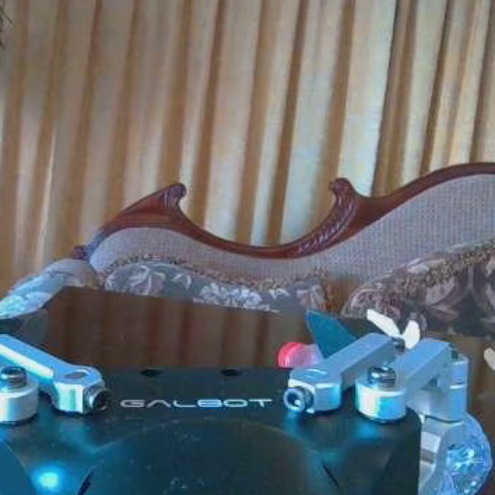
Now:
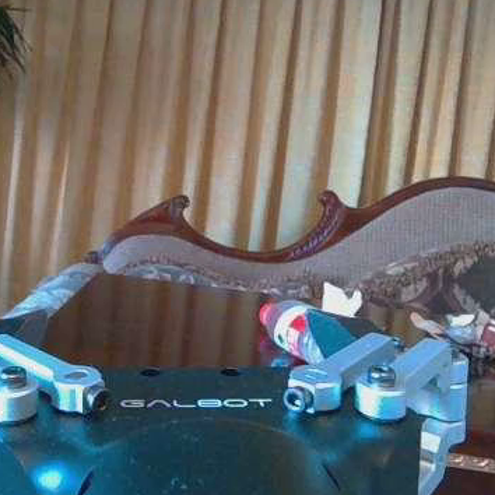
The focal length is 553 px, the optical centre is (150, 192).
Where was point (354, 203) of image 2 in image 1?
[368, 192]
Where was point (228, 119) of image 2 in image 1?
[229, 99]
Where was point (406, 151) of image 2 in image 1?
[424, 135]
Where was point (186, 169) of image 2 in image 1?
[183, 155]
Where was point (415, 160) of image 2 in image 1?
[434, 144]
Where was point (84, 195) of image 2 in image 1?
[72, 182]
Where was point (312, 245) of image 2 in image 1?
[323, 239]
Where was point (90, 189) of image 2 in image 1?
[78, 176]
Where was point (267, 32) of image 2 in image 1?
[272, 3]
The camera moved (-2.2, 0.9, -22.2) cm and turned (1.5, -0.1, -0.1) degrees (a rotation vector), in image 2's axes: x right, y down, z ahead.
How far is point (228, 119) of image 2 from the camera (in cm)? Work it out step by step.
Match in image 1: (229, 99)
Lens distortion: small
With the camera's turn undone = (229, 99) rotated by (-1.5, 0.1, 0.1) degrees = (230, 114)
Shift in y = 114 - 119 = -5 px, too small to triangulate
Depth ≈ 263.3 cm
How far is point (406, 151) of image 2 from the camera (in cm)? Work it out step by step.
Match in image 1: (424, 135)
Lens distortion: small
With the camera's turn undone = (424, 135) rotated by (-1.5, 0.1, 0.1) degrees = (425, 150)
Shift in x = 425 - 406 = 19 px
Pixels from centre = 425 - 150 = 275 px
Depth = (focal length * move right - pixels from centre * move ahead) / shift = (553 * (-2.2) - 275 * (-22.2)) / 19 = (-1216.6 - (-6105)) / 19 = 4888.4 / 19 = 257.3 cm
